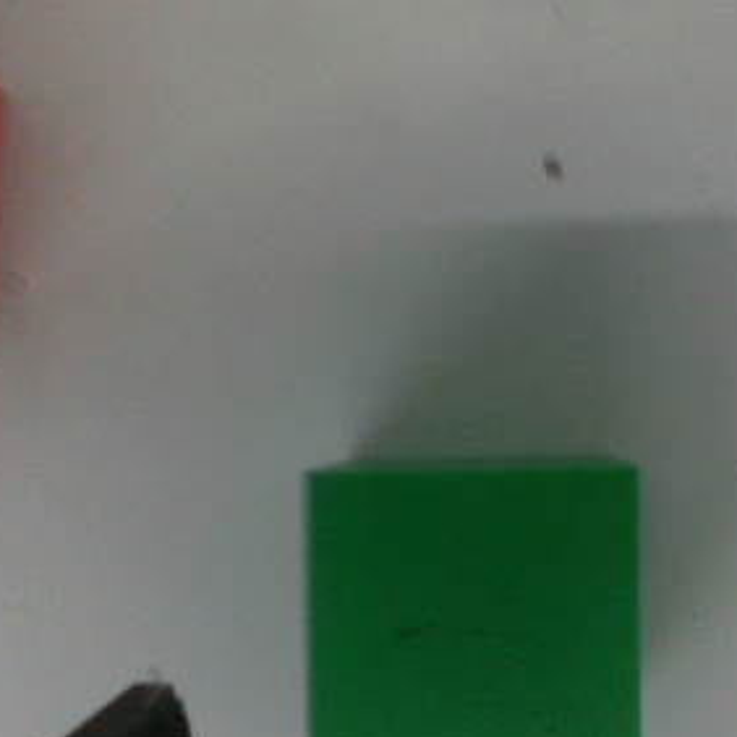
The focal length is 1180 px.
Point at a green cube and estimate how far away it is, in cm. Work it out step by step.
Location: (474, 552)
Endpoints: (309, 632), (636, 626)
Size in the image = sqrt((636 - 309)^2 + (632 - 626)^2) = 327 px
True size: about 4.7 cm
Depth = focal length * true size / size in the image = 1180 * 4.7 / 327 = 17.0 cm
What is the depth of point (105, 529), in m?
0.227
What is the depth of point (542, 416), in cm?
22.6
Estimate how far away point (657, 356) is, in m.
0.226
